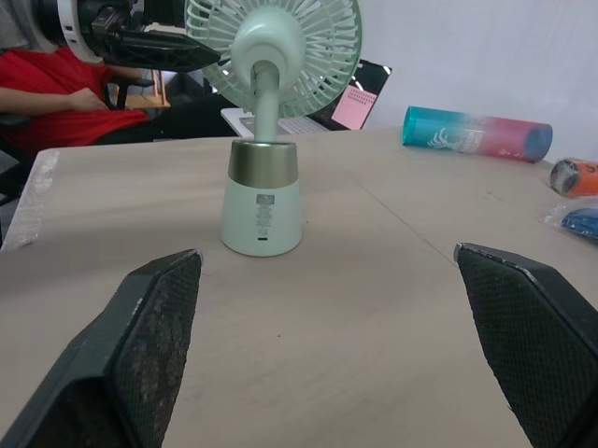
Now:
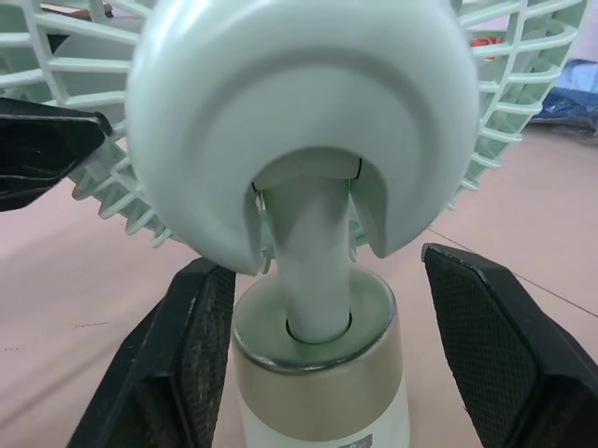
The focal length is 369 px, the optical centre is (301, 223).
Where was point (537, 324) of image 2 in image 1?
on the gripper
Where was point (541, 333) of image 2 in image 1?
on the gripper
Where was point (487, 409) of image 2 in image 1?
on the gripper
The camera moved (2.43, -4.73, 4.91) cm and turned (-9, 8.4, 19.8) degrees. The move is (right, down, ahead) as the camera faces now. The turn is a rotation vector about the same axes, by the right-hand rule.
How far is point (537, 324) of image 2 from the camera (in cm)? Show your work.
In image 1: it moves with the camera, so can't triangulate
Depth by eye ≈ 6.2 cm
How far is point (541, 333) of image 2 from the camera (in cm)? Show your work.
In image 1: it moves with the camera, so can't triangulate
Depth by eye ≈ 6.0 cm
